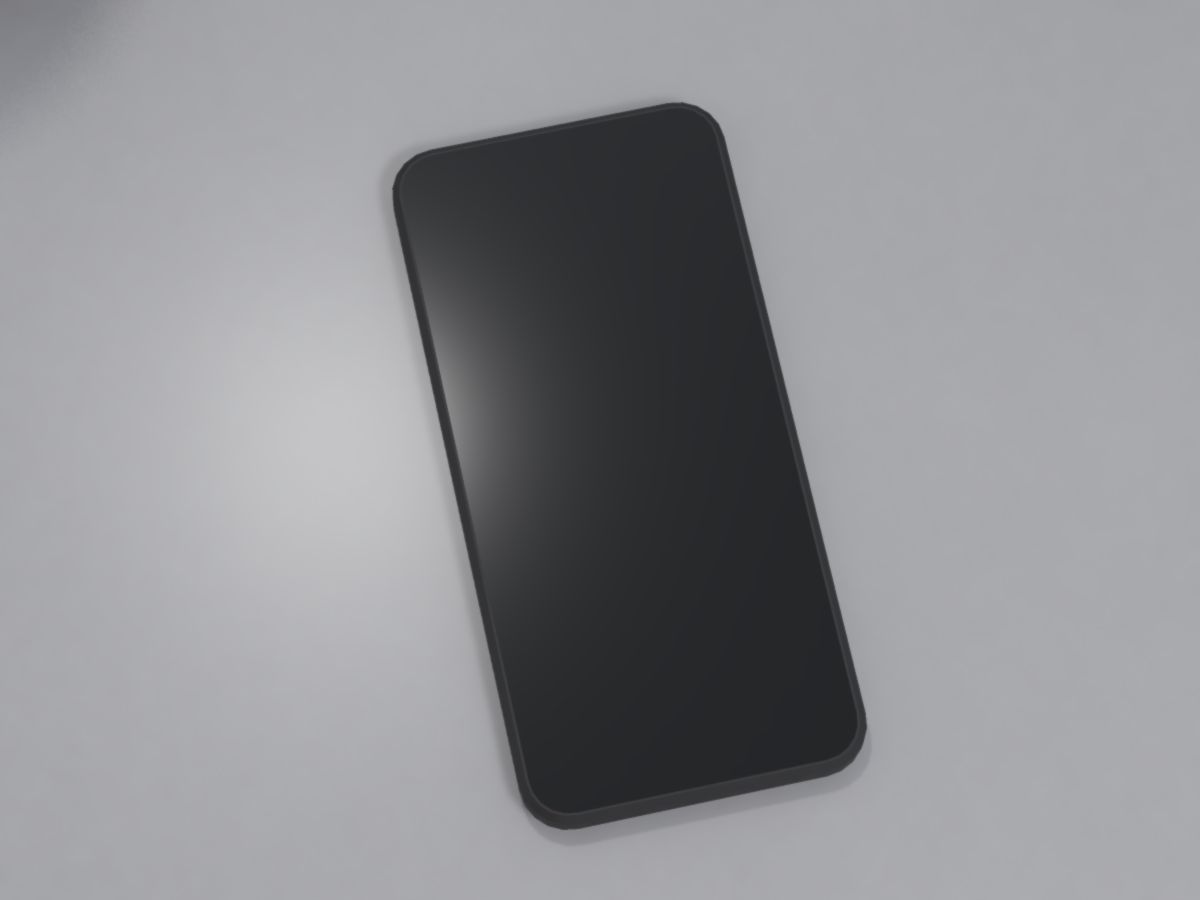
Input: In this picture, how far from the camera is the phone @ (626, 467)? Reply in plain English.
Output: The estimated depth of the phone @ (626, 467) from the camera is 30.5 inches.
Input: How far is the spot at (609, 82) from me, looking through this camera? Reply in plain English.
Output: The distance from the camera to the spot at (609, 82) is 31.9 inches.
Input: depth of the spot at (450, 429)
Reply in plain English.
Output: From the look of it, the spot at (450, 429) is 30.6 inches from the camera.
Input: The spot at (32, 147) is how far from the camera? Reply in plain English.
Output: The spot at (32, 147) has a depth from the camera of 31.6 inches.
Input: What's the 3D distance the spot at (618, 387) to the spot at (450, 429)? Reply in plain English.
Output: The spot at (618, 387) and the spot at (450, 429) sit about 1.4 inches from each other.
